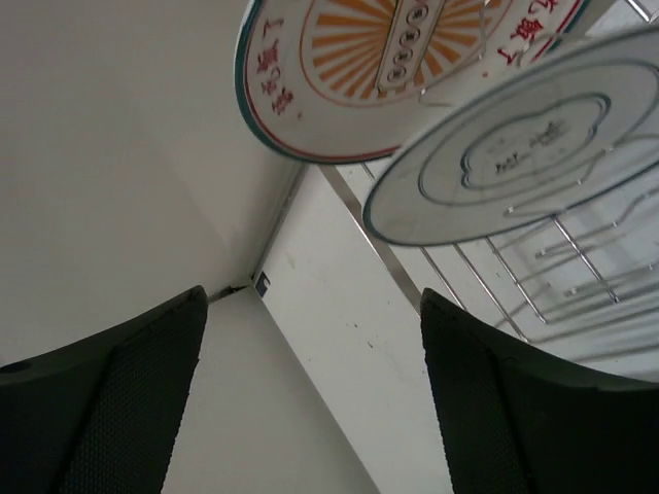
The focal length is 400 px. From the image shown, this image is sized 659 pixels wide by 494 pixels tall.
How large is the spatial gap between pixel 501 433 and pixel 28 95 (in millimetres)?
347

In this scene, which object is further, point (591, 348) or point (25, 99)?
point (591, 348)

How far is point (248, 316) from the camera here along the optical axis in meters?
1.015

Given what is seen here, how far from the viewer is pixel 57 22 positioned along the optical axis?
25.0 cm

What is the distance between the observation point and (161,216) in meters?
0.516

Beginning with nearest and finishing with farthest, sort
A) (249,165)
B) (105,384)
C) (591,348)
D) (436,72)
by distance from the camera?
1. (105,384)
2. (436,72)
3. (591,348)
4. (249,165)

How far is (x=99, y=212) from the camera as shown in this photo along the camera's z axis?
0.435 m

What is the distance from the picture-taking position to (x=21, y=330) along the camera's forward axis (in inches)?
22.19

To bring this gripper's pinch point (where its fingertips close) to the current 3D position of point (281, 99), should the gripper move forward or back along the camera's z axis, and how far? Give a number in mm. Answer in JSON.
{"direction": "forward", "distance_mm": 68}

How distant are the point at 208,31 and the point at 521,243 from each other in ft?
1.015

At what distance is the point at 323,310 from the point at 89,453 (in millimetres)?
641

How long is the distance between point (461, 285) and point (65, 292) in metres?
0.511

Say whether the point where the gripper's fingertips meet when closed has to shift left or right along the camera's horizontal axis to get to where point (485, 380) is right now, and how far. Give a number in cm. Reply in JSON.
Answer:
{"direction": "right", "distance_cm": 4.1}

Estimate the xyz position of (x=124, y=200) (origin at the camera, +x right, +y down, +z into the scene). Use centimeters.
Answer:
(-22.7, -5.9, 44.3)

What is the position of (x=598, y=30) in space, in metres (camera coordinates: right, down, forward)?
(0.158, -0.131, 0.234)

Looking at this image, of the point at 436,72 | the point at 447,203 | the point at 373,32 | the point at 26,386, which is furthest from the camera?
the point at 436,72

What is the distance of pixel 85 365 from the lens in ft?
0.260

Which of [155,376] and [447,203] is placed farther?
[447,203]

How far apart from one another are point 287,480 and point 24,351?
1.931 feet

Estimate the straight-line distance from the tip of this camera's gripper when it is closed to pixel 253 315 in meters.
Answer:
0.902

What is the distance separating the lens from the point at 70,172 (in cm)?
36.1

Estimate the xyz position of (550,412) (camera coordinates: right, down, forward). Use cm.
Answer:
(3.5, 2.5, 6.3)

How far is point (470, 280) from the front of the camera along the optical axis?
1.329 ft

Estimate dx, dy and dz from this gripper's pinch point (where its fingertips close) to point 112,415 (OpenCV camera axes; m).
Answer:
(-0.040, 0.018, -0.063)

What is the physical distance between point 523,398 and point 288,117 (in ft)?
0.668

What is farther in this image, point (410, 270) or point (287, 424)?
point (287, 424)

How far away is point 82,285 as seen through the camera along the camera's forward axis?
552 millimetres
